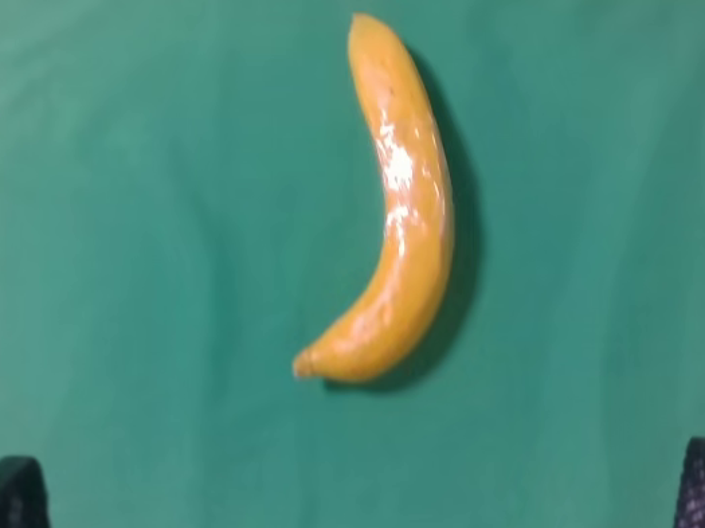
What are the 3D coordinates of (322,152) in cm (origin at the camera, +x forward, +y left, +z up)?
(41.3, 1.5, 5.7)

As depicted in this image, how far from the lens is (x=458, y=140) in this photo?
40.3 centimetres

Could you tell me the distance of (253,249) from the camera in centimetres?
40.8

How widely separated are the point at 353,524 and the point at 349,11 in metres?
0.26

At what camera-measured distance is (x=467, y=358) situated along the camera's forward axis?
0.38m

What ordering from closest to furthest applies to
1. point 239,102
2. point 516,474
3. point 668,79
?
point 516,474, point 668,79, point 239,102

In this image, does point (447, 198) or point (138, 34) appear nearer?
point (447, 198)

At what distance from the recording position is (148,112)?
43.4 centimetres

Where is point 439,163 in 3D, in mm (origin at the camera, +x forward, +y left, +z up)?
(375, -40, 46)

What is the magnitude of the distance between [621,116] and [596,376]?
12.4 cm

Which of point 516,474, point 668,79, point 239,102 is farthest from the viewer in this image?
point 239,102

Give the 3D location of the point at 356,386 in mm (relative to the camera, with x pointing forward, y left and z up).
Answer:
(386, -2, -58)

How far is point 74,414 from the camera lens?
0.41 meters

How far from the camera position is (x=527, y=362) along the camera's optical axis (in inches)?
14.80

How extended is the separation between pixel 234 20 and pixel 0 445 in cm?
25.2

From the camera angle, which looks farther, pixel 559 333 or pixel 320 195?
pixel 320 195

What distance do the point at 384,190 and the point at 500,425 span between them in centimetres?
12.6

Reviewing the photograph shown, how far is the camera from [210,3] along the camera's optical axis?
1.449ft

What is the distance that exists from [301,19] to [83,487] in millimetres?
263

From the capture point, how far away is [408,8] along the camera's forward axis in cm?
42.2

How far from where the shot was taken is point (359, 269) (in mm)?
397

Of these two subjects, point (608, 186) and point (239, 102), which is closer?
point (608, 186)

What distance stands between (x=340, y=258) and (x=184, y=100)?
123 millimetres
